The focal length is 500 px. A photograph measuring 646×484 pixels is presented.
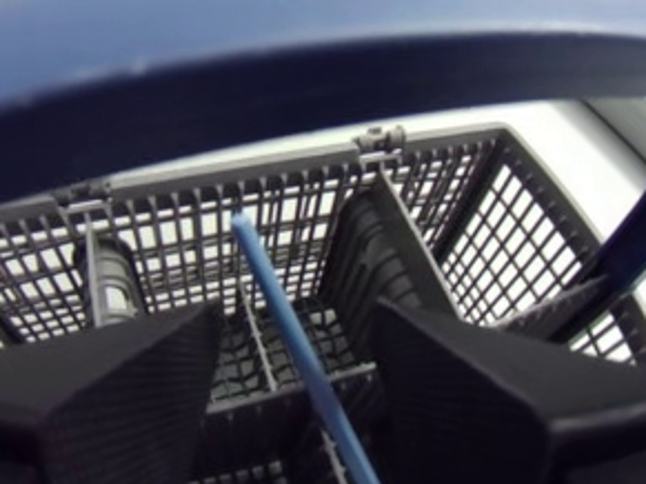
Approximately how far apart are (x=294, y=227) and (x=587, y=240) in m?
0.108

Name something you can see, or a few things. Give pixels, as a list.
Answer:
- thin blue-handled utensil [289,325]

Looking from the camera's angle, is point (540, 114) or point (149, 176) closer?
point (149, 176)

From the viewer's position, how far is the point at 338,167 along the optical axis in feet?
0.549

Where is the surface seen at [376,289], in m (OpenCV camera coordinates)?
(0.019, 0.017, 0.176)

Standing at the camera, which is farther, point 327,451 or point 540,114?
point 540,114

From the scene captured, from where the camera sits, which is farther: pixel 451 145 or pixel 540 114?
pixel 540 114

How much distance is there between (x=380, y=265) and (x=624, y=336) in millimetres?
92

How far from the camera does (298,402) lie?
125mm

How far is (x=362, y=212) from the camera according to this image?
0.183m

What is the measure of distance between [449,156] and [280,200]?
0.066 metres

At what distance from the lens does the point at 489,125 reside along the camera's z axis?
0.604 feet

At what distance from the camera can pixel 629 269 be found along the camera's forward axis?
139mm

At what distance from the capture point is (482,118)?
377mm

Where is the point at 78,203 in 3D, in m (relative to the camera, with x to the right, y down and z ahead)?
(-0.075, -0.011, 0.143)

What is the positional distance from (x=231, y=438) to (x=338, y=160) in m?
0.094

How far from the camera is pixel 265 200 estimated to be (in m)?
0.166

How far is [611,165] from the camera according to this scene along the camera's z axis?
1.221 ft
